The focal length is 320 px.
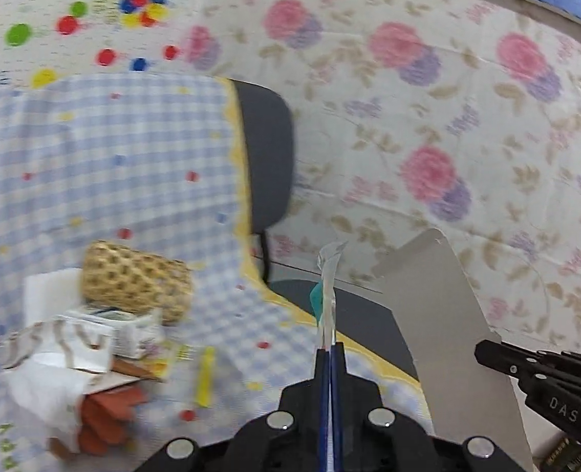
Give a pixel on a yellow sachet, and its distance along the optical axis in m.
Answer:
(206, 376), 0.307 m

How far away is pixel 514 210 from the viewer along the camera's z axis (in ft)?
1.653

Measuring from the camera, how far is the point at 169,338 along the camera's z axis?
36.4 cm

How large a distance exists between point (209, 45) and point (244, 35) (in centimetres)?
10.2

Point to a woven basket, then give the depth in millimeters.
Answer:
(136,281), 331 millimeters

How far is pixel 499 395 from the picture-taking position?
6.44 inches

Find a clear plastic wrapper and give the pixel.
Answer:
[329, 288]

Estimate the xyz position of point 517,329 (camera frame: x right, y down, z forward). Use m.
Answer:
(0.502, 0.195, 0.545)

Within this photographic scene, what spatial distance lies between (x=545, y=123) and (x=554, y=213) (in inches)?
7.23

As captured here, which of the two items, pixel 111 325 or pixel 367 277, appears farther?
pixel 367 277

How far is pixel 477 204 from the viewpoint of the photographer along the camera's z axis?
535 millimetres

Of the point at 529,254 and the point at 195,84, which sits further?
the point at 529,254

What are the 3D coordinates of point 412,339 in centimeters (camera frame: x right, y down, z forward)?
(9.5, 8.0, 22.4)

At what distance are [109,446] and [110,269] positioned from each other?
0.184 meters

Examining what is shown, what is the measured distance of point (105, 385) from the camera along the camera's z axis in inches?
7.99

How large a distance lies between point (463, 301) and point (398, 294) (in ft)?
0.180

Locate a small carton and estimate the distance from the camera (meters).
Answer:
(123,333), 0.279 meters

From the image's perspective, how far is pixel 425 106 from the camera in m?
0.533

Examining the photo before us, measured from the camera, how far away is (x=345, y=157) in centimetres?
62.4

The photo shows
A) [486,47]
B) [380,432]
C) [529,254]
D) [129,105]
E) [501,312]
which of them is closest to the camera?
[380,432]

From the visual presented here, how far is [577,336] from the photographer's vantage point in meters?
0.476
